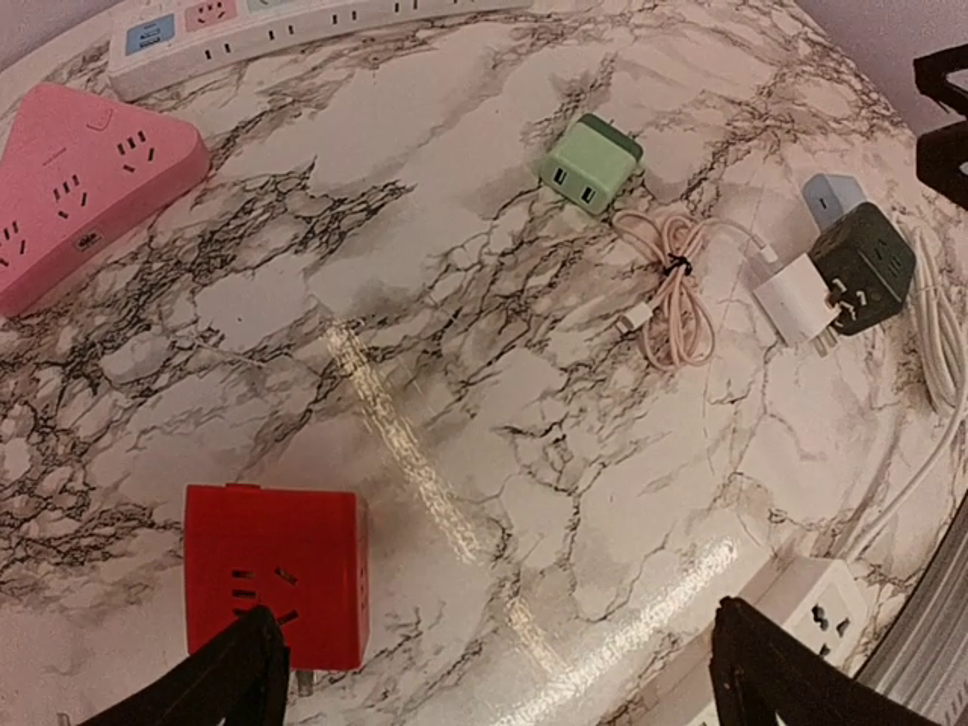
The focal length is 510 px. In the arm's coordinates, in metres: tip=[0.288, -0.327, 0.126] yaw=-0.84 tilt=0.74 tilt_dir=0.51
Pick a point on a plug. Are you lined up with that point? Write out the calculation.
Plug: pixel (593, 159)
Going straight down, the gripper lands at: (445, 577)
Error right in the picture ≈ 0.072 m
Error up in the picture ≈ 0.202 m
Picture right, in the arm's axes = (cos(yaw), sin(yaw)) = (cos(-0.84), sin(-0.84)) = (0.667, -0.745)
Picture up, in the arm's axes = (-sin(yaw), cos(yaw)) = (0.745, 0.667)
Move = error right · picture right + error up · picture up = 0.072 · (0.667, -0.745) + 0.202 · (0.745, 0.667) = (0.199, 0.081) m
New position = tip + move = (0.288, -0.327) + (0.199, 0.081) = (0.487, -0.246) m
Length of the move = √(0.199² + 0.081²) = 0.215 m
Lined up (within 0.02 m)? 0.215 ≥ 0.02, so no
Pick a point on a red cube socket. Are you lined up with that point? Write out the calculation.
Red cube socket: pixel (283, 551)
Going straight down, the gripper lands at: (445, 577)
Error right in the picture ≈ -0.057 m
Error up in the picture ≈ 0.013 m
Picture right, in the arm's axes = (cos(yaw), sin(yaw)) = (cos(-0.84), sin(-0.84)) = (0.667, -0.745)
Picture up, in the arm's axes = (-sin(yaw), cos(yaw)) = (0.745, 0.667)
Move = error right · picture right + error up · picture up = -0.057 · (0.667, -0.745) + 0.013 · (0.745, 0.667) = (-0.028, 0.051) m
New position = tip + move = (0.288, -0.327) + (-0.028, 0.051) = (0.260, -0.276) m
Length of the move = √((-0.028)² + 0.051²) = 0.058 m
Lined up (within 0.02 m)? 0.058 ≥ 0.02, so no
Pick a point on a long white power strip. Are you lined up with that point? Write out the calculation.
Long white power strip: pixel (173, 41)
Going straight down, the gripper lands at: (445, 577)
Error right in the picture ≈ -0.182 m
Error up in the picture ≈ 0.287 m
Picture right, in the arm's axes = (cos(yaw), sin(yaw)) = (cos(-0.84), sin(-0.84)) = (0.667, -0.745)
Picture up, in the arm's axes = (-sin(yaw), cos(yaw)) = (0.745, 0.667)
Move = error right · picture right + error up · picture up = -0.182 · (0.667, -0.745) + 0.287 · (0.745, 0.667) = (0.092, 0.327) m
New position = tip + move = (0.288, -0.327) + (0.092, 0.327) = (0.380, 0.000) m
Length of the move = √(0.092² + 0.327²) = 0.340 m
Lined up (within 0.02 m)? 0.340 ≥ 0.02, so no
